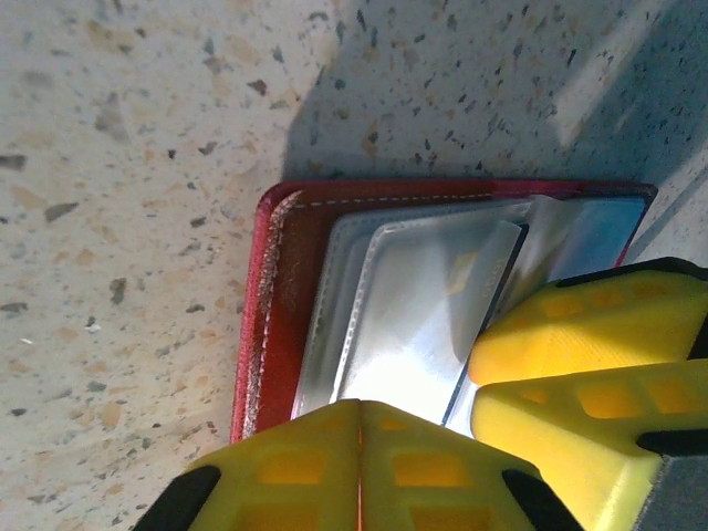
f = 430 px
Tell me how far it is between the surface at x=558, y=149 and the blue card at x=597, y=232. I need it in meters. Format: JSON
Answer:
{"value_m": 0.045}
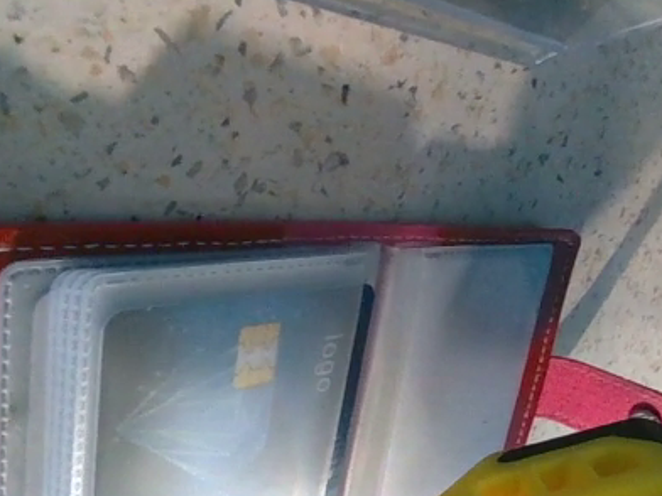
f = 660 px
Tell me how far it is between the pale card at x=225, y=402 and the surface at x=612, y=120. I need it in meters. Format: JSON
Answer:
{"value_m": 0.142}
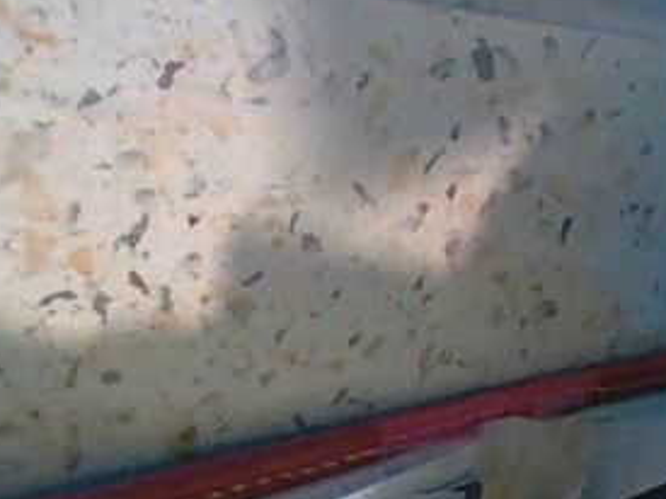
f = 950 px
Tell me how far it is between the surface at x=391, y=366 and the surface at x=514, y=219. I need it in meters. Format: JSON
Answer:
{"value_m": 0.024}
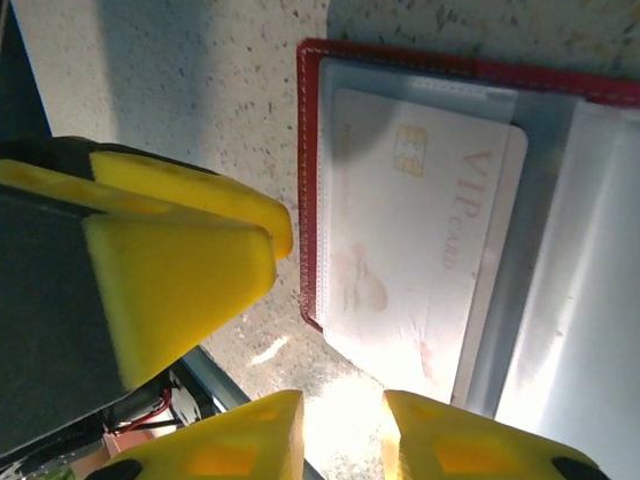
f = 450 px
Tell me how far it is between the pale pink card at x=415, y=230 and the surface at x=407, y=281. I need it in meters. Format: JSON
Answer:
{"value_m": 0.016}
